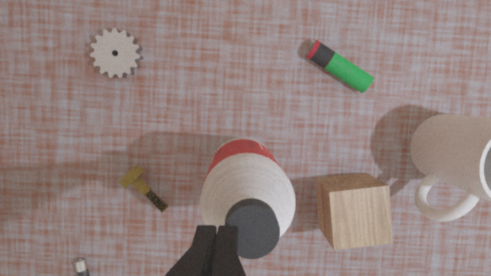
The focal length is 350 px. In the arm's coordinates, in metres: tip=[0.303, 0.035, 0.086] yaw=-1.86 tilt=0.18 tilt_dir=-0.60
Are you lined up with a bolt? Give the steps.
Bolt: at (142, 187)
Where the gripper would land: (219, 217)
Offset right in the picture ≈ -0.077 m
Offset up in the picture ≈ -0.014 m (as if seen from straight overhead; perspective puts the point's pixel above the landing spot)
Picture right, in the arm's axes = (cos(yaw), sin(yaw)) = (cos(-1.86), sin(-1.86)) = (-0.285, -0.958)
Picture up, in the arm's axes = (-sin(yaw), cos(yaw)) = (0.958, -0.285)
Move = offset right · picture right + offset up · picture up = -0.077 · (-0.285, -0.958) + (-0.014) · (0.958, -0.285) = (0.009, 0.078) m
New position = tip + move = (0.303, 0.035) + (0.009, 0.078) = (0.312, 0.113) m
Distance to move = √(0.009² + 0.078²) = 0.079 m
Lined up (within 0.02 m)? 0.079 ≥ 0.02, so no
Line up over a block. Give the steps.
Block: at (354, 210)
Where the gripper would land: (219, 217)
Offset right in the picture ≈ 0.113 m
Offset up in the picture ≈ -0.023 m (as if seen from straight overhead; perspective puts the point's pixel above the landing spot)
Picture right, in the arm's axes = (cos(yaw), sin(yaw)) = (cos(-1.86), sin(-1.86)) = (-0.285, -0.958)
Picture up, in the arm's axes = (-sin(yaw), cos(yaw)) = (0.958, -0.285)
Move = offset right · picture right + offset up · picture up = 0.113 · (-0.285, -0.958) + (-0.023) · (0.958, -0.285) = (-0.054, -0.102) m
New position = tip + move = (0.303, 0.035) + (-0.054, -0.102) = (0.249, -0.067) m
Distance to move = √((-0.054)² + (-0.102)²) = 0.115 m
Lined up before the move (within 0.02 m)? 0.115 ≥ 0.02, so no
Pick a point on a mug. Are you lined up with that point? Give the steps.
Mug: at (453, 161)
Where the gripper would land: (219, 217)
Offset right in the picture ≈ 0.187 m
Offset up in the picture ≈ 0.024 m
Picture right, in the arm's axes = (cos(yaw), sin(yaw)) = (cos(-1.86), sin(-1.86)) = (-0.285, -0.958)
Picture up, in the arm's axes = (-sin(yaw), cos(yaw)) = (0.958, -0.285)
Move = offset right · picture right + offset up · picture up = 0.187 · (-0.285, -0.958) + 0.024 · (0.958, -0.285) = (-0.030, -0.186) m
New position = tip + move = (0.303, 0.035) + (-0.030, -0.186) = (0.273, -0.151) m
Distance to move = √((-0.030)² + (-0.186)²) = 0.188 m
Lined up (within 0.02 m)? 0.188 ≥ 0.02, so no
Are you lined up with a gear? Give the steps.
Gear: at (110, 50)
Where the gripper would land: (219, 217)
Offset right in the picture ≈ -0.105 m
Offset up in the picture ≈ 0.113 m
Picture right, in the arm's axes = (cos(yaw), sin(yaw)) = (cos(-1.86), sin(-1.86)) = (-0.285, -0.958)
Picture up, in the arm's axes = (-sin(yaw), cos(yaw)) = (0.958, -0.285)
Move = offset right · picture right + offset up · picture up = -0.105 · (-0.285, -0.958) + 0.113 · (0.958, -0.285) = (0.138, 0.068) m
New position = tip + move = (0.303, 0.035) + (0.138, 0.068) = (0.441, 0.103) m
Distance to move = √(0.138² + 0.068²) = 0.154 m
Lined up (within 0.02 m)? 0.154 ≥ 0.02, so no
